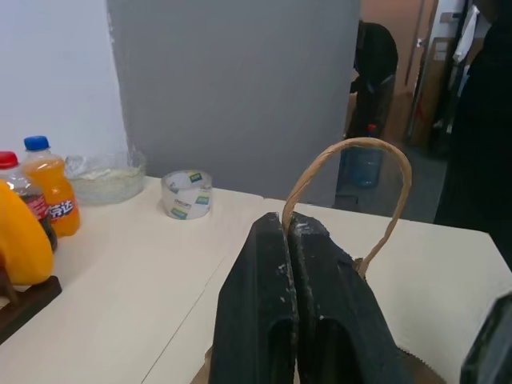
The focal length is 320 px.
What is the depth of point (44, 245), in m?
0.32
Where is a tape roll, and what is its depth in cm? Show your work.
Location: (186, 194)
Edge pixels: (162, 194), (211, 194)
Size in the image = 211 - 162 = 49 px
Actual size ≈ 8.6 cm
Distance = focal length * actual size / size in the image = 320 * 8.6 / 49 = 56.2 cm
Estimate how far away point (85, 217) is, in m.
0.55
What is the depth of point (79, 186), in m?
0.56
